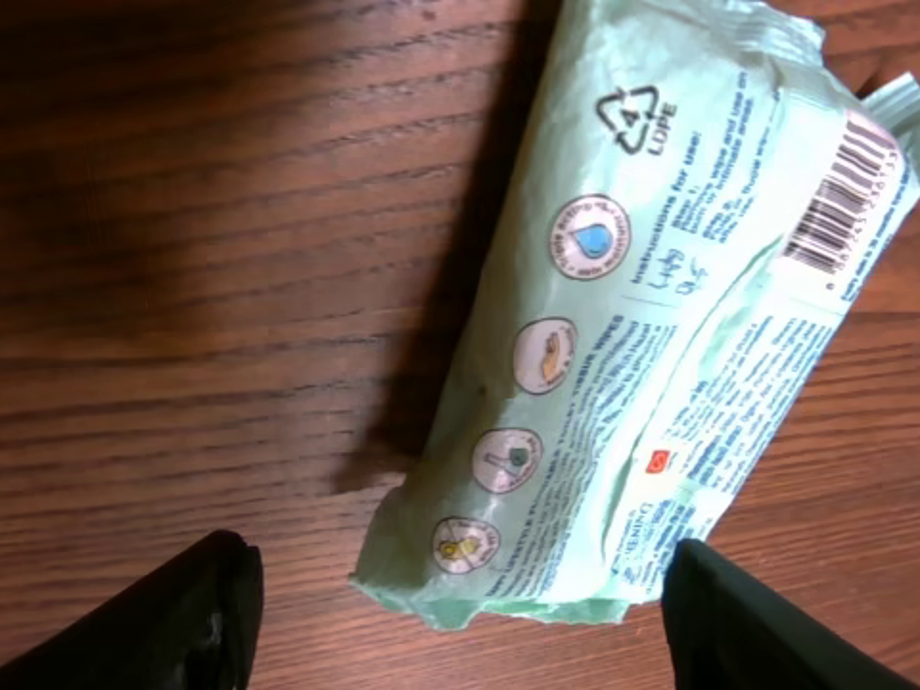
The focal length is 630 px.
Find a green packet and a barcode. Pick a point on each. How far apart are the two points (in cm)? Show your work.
Green packet: pixel (717, 183), depth: about 9.1 cm
Barcode: pixel (821, 242), depth: about 10.2 cm
Difference in the image plane: about 2.3 cm
Depth difference = 10.2 - 9.1 = 1.1 cm
Distance = sqrt(difference in the image plane^2 + depth difference^2) = sqrt(2.3^2 + 1.1^2) = 2.5 cm
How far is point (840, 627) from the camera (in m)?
0.226
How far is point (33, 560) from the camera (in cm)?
12.4
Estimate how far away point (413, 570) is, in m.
0.111
